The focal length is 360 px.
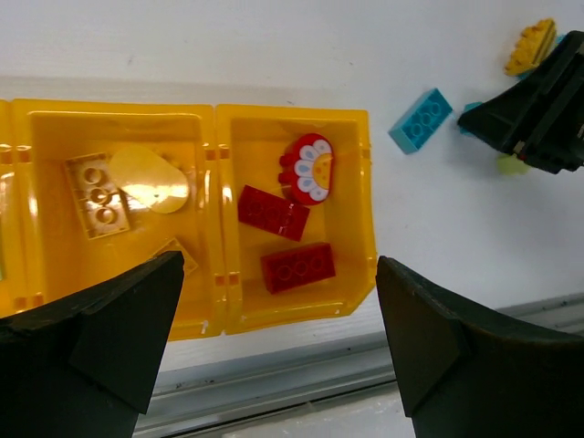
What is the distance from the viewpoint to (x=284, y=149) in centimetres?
33.2

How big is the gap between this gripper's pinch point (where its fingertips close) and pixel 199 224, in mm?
161

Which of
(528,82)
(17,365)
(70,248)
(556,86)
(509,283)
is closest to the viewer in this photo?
(17,365)

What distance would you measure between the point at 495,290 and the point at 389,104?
257mm

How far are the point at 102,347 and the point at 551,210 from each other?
0.525 meters

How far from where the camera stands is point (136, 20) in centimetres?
29.9

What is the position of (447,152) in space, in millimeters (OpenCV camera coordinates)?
(174, -78, 399)

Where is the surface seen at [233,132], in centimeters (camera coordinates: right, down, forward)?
(-4.5, -6.9, 27.6)

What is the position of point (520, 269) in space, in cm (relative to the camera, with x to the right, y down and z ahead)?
(28.3, 5.9, 44.0)

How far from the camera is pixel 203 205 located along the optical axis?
0.259 m

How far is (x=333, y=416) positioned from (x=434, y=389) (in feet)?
1.042

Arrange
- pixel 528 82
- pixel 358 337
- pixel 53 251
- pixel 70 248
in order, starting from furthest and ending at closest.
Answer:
pixel 358 337 → pixel 528 82 → pixel 70 248 → pixel 53 251

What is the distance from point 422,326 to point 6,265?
236mm

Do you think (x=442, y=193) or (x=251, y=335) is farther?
(x=442, y=193)

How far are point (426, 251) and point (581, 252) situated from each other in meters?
0.248

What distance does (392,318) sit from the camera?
12.5 centimetres

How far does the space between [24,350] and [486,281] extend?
0.459 meters

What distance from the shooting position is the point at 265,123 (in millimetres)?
267

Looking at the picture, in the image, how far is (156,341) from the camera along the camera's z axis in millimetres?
123

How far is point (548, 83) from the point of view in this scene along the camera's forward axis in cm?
28.3

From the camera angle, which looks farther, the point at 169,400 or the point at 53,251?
the point at 169,400

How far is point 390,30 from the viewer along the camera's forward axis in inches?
14.61

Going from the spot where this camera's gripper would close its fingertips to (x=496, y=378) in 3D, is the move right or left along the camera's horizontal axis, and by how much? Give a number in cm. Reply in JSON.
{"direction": "right", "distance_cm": 4.2}

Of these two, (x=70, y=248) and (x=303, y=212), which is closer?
(x=70, y=248)

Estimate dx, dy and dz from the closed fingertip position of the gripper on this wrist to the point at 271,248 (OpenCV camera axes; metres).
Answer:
(-0.013, 0.008, 0.182)

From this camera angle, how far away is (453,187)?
40.3cm

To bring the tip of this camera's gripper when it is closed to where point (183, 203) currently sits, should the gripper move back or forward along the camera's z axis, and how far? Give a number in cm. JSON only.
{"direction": "forward", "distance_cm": 13.4}
